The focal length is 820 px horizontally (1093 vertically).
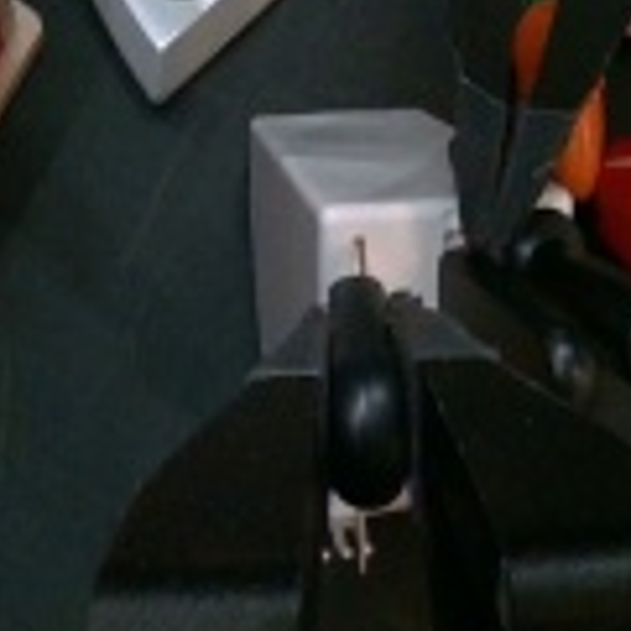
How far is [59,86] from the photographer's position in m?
0.321

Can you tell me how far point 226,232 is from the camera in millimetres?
318

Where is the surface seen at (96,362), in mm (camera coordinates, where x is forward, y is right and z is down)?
(302, -80, 12)

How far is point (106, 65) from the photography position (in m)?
0.325

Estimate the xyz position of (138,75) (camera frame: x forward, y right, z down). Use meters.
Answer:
(0.319, -0.070, -0.071)

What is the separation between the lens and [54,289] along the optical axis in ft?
0.999

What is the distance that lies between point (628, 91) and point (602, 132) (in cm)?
4.1

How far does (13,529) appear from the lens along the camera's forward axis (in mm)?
286

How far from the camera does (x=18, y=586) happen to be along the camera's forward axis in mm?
283

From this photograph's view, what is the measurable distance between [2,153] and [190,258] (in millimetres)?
78

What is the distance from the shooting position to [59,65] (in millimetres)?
322

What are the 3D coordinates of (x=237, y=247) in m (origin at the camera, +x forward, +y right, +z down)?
(0.317, -0.030, -0.020)

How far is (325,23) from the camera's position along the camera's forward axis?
1.123 feet

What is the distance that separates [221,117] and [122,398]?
0.093 metres

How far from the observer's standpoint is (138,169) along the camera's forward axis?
1.044ft
